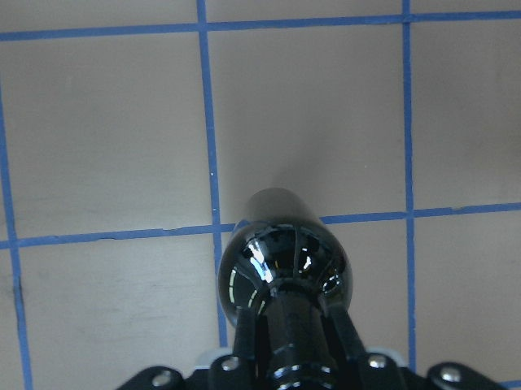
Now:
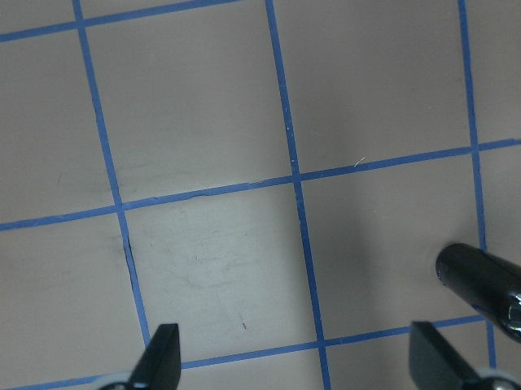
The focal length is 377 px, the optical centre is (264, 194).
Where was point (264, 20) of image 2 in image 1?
[196, 57]
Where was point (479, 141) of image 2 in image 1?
[415, 207]
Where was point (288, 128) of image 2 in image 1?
[212, 174]
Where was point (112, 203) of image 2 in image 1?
[6, 238]
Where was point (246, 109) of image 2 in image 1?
[167, 148]
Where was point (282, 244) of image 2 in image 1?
[195, 299]
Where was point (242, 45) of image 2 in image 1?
[169, 79]
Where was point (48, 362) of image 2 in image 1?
out of view
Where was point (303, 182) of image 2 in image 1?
[223, 233]
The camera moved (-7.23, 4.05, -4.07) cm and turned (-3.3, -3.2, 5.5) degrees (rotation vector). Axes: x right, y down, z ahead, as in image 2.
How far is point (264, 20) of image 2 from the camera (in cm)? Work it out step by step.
In image 1: (196, 57)
Lens distortion: small
With the camera's turn undone = (196, 57) rotated by (3.3, 3.2, -5.5) degrees = (202, 40)
Shift in x = 202 − 264 = -62 px
Pixels from centre = 202 − 264 = -62 px
Depth = (focal length × move right − pixels from centre × move ahead) / shift = (377 × (-7.23) − (-62) × (-4.07)) / (-62) = (-2725.71 − 252.34) / (-62) = -2978.05 / (-62) = 48.0 cm
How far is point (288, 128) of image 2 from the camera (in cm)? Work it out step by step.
In image 1: (212, 174)
Lens distortion: small
With the camera's turn undone = (212, 174) rotated by (3.3, 3.2, -5.5) degrees = (230, 156)
Shift in x = 230 − 288 = -58 px
Pixels from centre = 230 − 264 = -34 px
Depth = (focal length × move right − pixels from centre × move ahead) / shift = (377 × (-7.23) − (-34) × (-4.07)) / (-58) = (-2725.71 − 138.38) / (-58) = -2864.09 / (-58) = 49.4 cm
